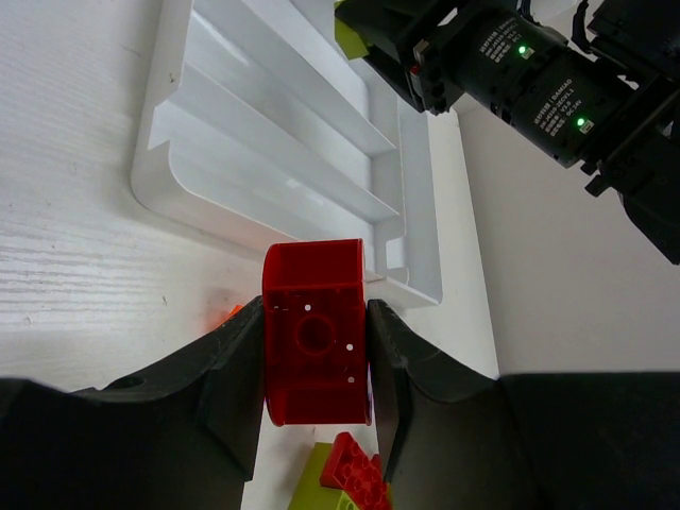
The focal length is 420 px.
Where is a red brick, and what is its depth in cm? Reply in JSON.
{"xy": [316, 362], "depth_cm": 12.9}
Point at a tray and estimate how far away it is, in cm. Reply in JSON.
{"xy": [266, 129], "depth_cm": 29.0}
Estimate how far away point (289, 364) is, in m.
0.129
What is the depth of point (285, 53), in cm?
32.6
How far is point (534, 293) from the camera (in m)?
0.779
